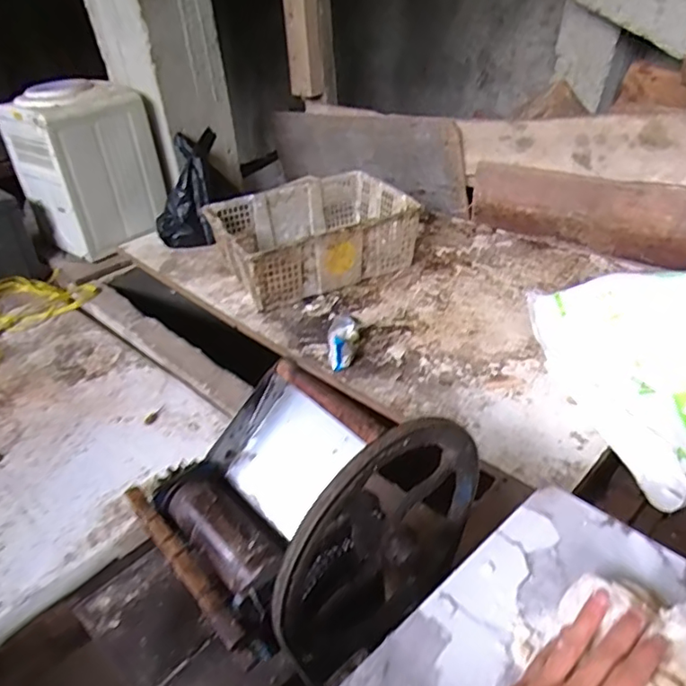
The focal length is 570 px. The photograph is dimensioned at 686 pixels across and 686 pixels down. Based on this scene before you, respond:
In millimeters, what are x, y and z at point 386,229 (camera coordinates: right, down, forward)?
(104, -272, 1354)

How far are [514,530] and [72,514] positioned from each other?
699mm

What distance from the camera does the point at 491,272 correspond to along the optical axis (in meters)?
1.403

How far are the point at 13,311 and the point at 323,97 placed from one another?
1.213 metres

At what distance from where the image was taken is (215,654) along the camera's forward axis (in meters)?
0.686

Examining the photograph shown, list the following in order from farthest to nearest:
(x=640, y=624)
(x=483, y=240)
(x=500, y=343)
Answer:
(x=483, y=240)
(x=500, y=343)
(x=640, y=624)

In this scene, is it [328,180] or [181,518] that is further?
[328,180]

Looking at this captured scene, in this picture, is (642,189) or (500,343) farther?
(642,189)

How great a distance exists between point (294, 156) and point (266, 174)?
0.497ft

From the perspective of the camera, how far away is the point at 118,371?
4.007 feet

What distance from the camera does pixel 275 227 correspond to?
1.533 m

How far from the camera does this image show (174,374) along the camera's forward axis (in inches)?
47.19

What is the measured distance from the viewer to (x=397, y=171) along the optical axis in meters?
1.857

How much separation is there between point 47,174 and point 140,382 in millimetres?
747

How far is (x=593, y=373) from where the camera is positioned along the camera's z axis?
97.0 cm

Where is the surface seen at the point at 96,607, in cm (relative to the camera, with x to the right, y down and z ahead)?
(-32.4, 34.8, 74.4)

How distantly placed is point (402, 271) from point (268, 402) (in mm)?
860

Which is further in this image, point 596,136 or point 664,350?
point 596,136

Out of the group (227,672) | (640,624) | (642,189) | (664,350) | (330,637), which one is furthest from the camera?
(642,189)

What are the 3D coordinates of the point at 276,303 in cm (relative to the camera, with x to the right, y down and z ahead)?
(-15.5, -9.3, 131.5)

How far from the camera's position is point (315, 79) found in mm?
1943

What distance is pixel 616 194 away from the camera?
1.395 meters

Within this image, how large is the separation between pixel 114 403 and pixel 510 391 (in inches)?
30.12
